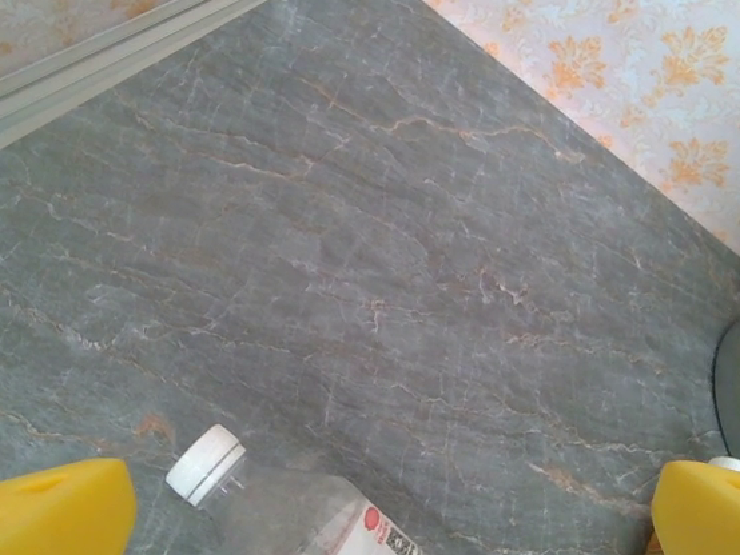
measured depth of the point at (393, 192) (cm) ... 38.0
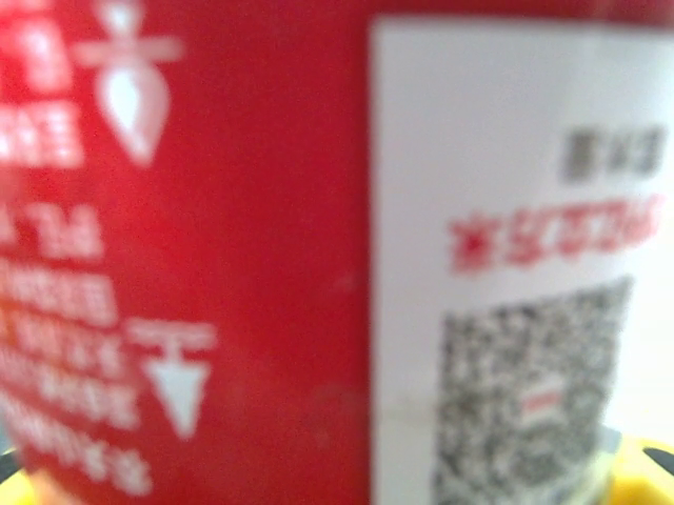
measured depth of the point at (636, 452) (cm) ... 6.4
